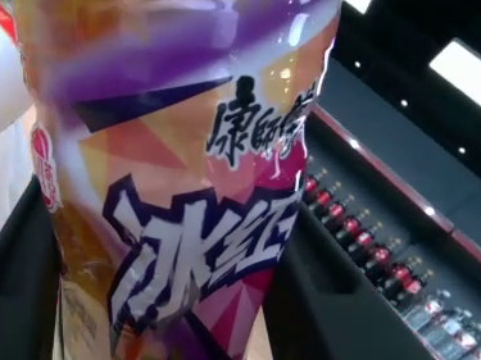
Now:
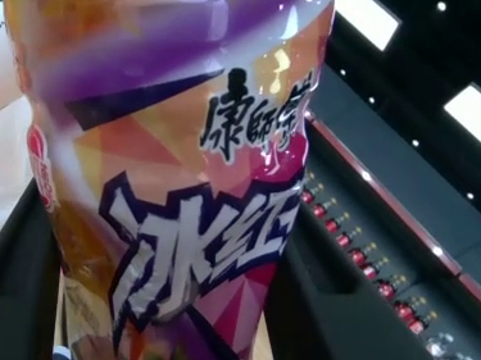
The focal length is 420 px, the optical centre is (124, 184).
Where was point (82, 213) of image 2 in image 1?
on the gripper
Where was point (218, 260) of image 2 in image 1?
on the gripper
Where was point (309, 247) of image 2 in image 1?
on the gripper
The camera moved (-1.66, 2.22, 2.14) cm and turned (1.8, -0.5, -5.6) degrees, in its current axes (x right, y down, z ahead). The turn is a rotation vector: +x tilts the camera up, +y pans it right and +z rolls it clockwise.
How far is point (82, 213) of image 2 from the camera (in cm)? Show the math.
Match in image 1: it moves with the camera, so can't triangulate
Depth by eye ≈ 7.8 cm
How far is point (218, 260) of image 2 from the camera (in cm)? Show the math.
Match in image 1: it moves with the camera, so can't triangulate
Depth by eye ≈ 7.9 cm
